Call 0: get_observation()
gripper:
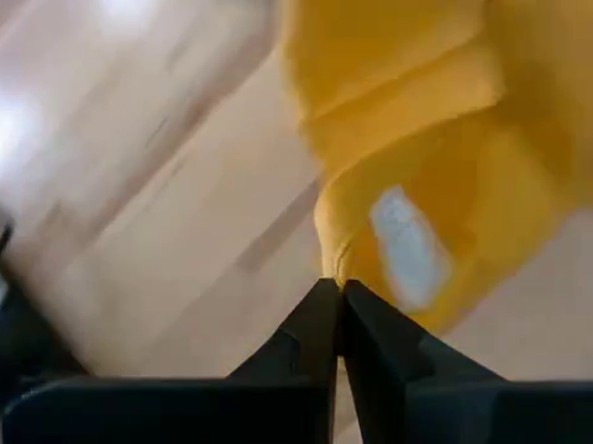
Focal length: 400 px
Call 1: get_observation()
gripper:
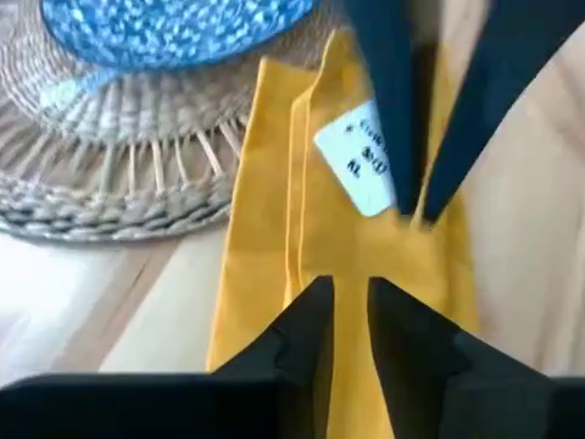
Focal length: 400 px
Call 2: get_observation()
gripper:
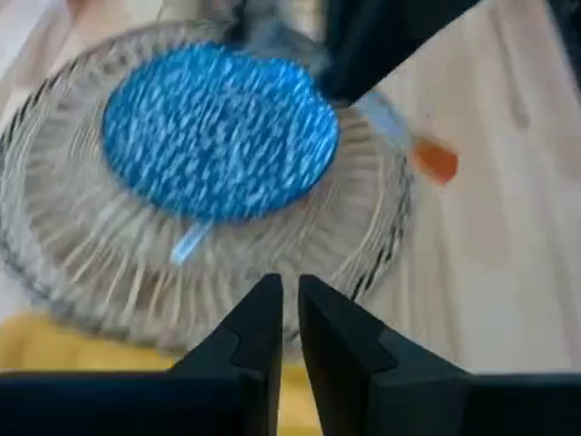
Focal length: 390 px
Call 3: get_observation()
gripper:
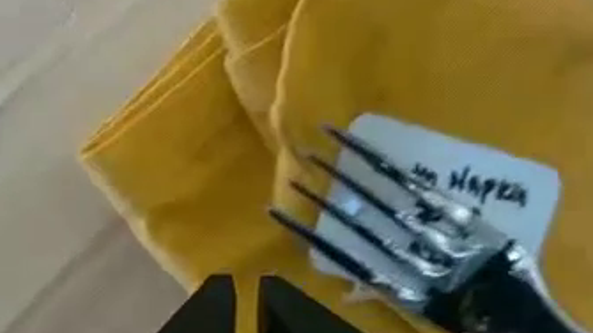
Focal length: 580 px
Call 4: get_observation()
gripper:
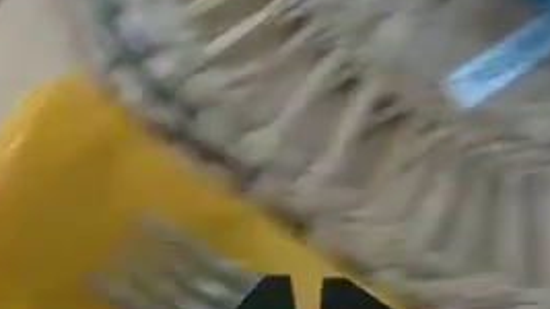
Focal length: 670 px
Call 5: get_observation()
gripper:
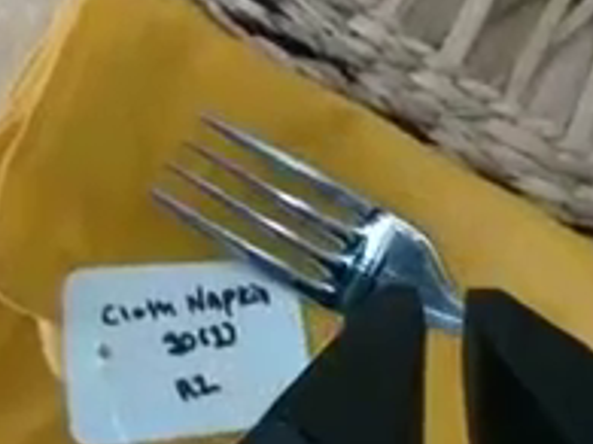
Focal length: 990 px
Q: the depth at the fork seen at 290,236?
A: 0.207 metres
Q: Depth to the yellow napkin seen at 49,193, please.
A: 0.197 metres
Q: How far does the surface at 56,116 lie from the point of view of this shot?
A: 0.197 metres
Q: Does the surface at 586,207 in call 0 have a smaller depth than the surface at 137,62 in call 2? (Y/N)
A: Y
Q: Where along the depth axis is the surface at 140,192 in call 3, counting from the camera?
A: 0.118 metres
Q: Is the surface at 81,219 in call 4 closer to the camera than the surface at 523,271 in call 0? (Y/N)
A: Y
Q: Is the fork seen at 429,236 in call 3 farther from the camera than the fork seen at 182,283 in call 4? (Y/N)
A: N
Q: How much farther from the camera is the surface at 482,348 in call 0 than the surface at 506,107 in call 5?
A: 0.046 metres
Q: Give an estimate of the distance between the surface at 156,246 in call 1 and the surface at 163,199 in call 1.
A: 0.025 metres
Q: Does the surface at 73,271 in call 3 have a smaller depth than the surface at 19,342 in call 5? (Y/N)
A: Y
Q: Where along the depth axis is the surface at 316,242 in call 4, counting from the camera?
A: 0.189 metres
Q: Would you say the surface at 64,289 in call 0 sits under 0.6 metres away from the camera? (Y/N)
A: Y
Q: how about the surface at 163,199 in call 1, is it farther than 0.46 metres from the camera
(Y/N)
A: N
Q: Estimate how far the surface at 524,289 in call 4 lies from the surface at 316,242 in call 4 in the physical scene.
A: 0.063 metres
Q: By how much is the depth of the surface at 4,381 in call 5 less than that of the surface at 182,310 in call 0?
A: 0.101 metres
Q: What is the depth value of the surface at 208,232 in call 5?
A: 0.204 metres
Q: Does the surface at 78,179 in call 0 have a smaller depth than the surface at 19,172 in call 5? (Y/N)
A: N
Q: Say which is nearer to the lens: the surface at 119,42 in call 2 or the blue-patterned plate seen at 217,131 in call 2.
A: the blue-patterned plate seen at 217,131 in call 2
